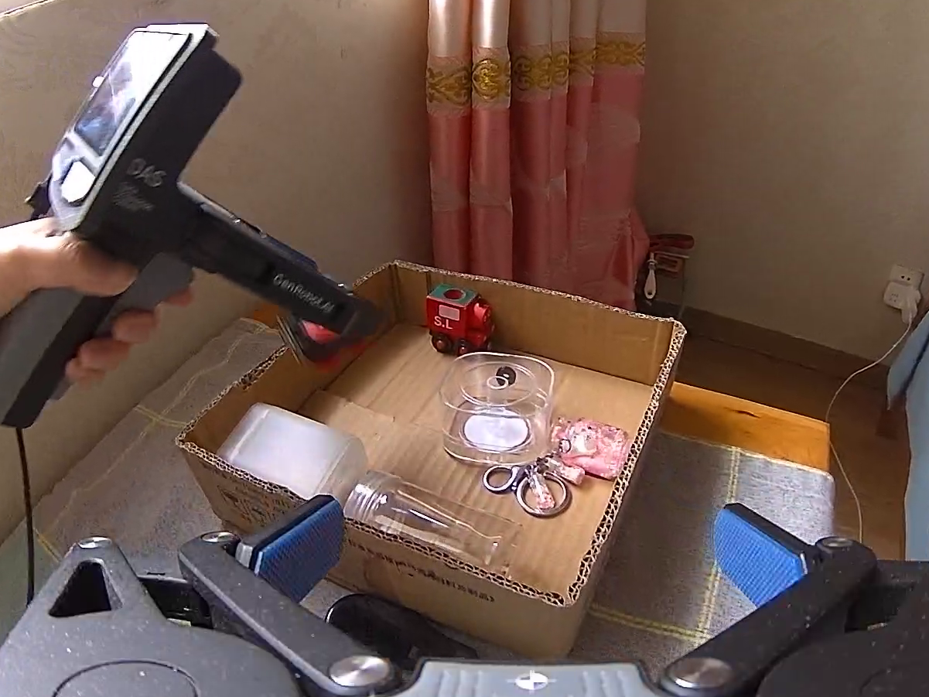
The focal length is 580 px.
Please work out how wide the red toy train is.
0.056 m

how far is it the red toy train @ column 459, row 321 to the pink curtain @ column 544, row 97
0.425 m

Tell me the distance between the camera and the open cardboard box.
0.263 m

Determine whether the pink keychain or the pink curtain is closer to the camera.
the pink keychain

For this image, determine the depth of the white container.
0.326 m

